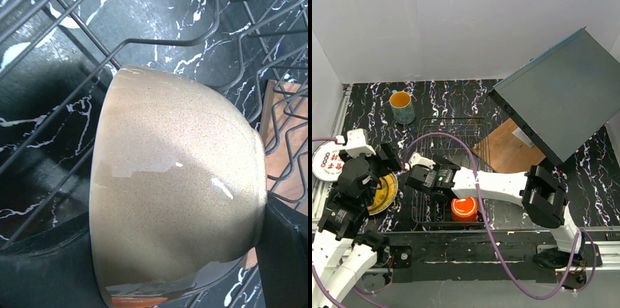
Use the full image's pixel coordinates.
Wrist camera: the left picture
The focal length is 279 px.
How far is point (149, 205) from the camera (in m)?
0.092
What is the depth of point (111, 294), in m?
0.099
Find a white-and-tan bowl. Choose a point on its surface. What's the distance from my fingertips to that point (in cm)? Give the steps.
Where the fingertips would meet: pixel (191, 192), depth ≈ 14.9 cm
White-and-tan bowl: pixel (179, 186), depth ≈ 9.5 cm
Ahead = object depth − fingertip depth = 9.5 − 14.9 = -5.4 cm
Right of the fingertips ≈ -0.3 cm
Down from the fingertips ≈ -0.9 cm
Total distance = √(ahead² + right² + down²) = √((-5.4)² + (-0.3)² + (-0.9)²) = 5.5 cm
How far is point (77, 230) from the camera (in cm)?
8.7
